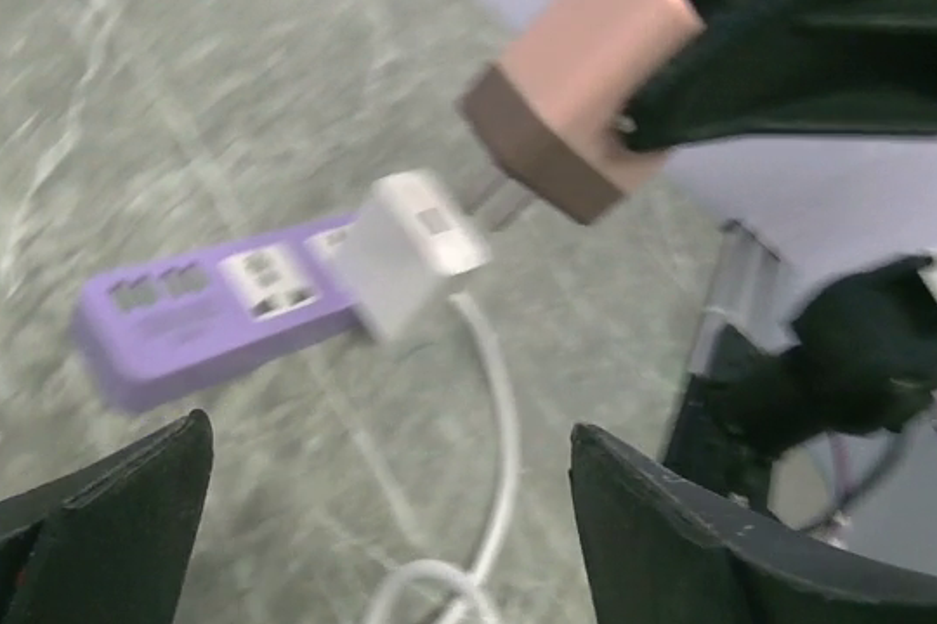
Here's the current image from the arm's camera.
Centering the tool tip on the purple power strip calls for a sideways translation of ninety-two millimetres left.
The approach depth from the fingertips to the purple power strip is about ninety-five millimetres.
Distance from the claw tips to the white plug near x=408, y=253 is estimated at one hundred fifty-three millimetres.
